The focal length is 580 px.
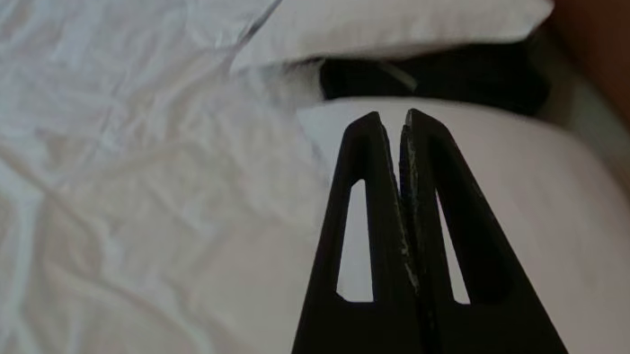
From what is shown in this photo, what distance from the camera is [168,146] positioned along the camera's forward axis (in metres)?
0.82

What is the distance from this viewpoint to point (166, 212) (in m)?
0.74

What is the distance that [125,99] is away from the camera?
87.2cm

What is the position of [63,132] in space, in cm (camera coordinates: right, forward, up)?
(-33.5, 79.7, 6.0)

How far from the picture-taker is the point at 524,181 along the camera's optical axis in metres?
0.62

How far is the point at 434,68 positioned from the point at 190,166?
449 millimetres

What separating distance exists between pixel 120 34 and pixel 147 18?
0.236 ft

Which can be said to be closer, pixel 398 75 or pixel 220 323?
pixel 220 323

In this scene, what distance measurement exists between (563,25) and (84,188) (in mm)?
850

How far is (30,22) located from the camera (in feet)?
3.16

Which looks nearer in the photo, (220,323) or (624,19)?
(220,323)

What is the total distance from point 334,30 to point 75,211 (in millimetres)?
445

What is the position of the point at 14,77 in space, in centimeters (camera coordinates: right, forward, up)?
(-43.2, 85.9, 14.4)

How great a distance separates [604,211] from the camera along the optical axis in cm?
60.9

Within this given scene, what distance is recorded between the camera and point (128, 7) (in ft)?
3.44

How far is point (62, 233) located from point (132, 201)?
89 millimetres

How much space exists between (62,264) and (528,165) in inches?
20.85

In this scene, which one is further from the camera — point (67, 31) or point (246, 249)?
point (67, 31)

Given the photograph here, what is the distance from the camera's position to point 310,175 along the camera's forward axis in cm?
83.8

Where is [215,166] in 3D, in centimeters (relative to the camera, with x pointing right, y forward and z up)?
(-13.7, 81.4, 1.5)

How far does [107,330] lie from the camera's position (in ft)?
2.00
